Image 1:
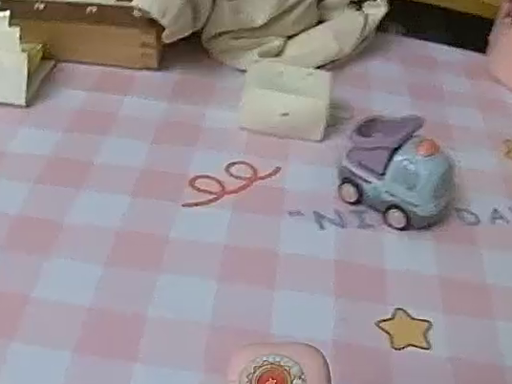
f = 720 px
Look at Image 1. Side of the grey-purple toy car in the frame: right.
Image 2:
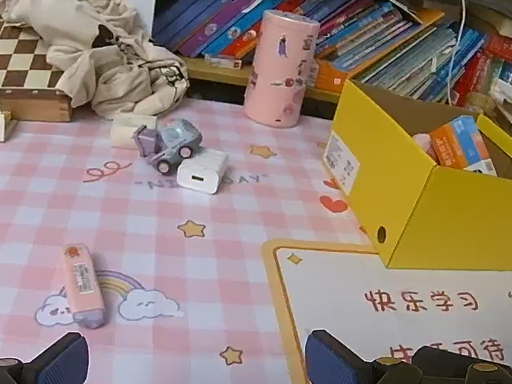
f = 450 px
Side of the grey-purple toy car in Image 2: left.
